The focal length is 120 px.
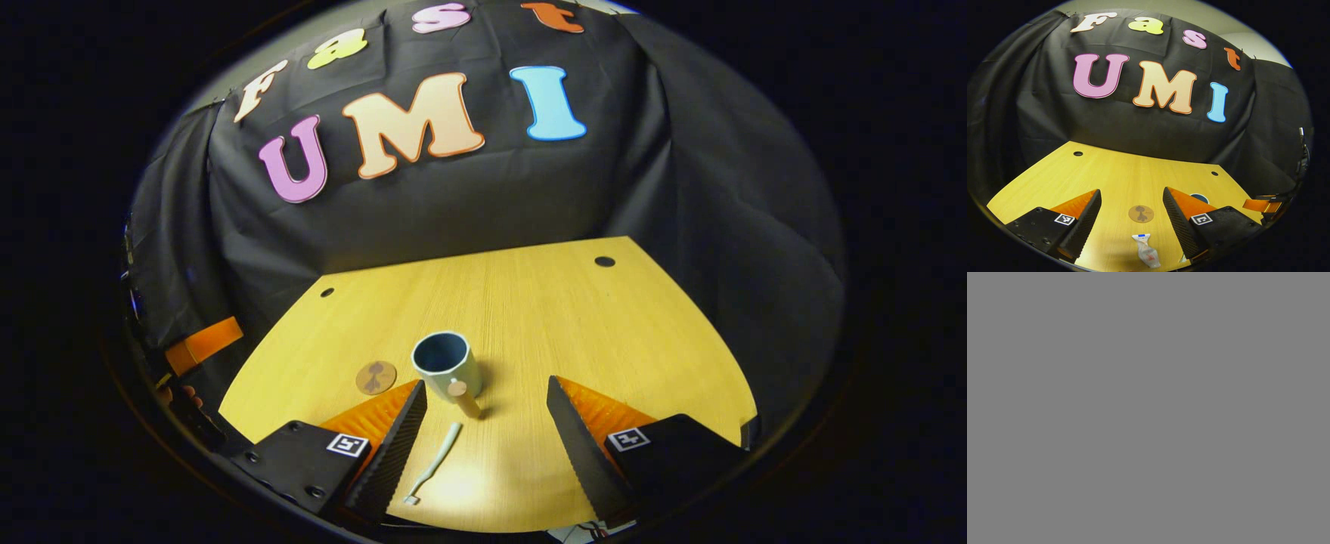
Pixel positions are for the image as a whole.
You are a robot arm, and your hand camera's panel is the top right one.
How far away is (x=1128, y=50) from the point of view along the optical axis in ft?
1.70

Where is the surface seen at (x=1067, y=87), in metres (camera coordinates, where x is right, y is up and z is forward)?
(-0.451, 0.325, 0.533)

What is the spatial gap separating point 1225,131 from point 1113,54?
35.89 inches

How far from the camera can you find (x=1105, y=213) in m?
0.29

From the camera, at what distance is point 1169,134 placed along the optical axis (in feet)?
2.35

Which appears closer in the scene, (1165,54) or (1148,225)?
(1148,225)

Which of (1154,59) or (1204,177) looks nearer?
(1154,59)

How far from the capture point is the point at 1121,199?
38.1cm

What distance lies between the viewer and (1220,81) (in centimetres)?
62.5

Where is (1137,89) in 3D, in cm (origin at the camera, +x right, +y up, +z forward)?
(-4.9, 28.6, 60.3)

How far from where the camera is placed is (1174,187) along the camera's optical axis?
51.3 centimetres

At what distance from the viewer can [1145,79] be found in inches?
23.08

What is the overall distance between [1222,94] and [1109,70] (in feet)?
2.32

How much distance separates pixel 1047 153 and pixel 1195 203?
2.891 ft

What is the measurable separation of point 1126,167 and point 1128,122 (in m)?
0.28

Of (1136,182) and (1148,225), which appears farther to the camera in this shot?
(1136,182)

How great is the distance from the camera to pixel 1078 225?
0.180 feet
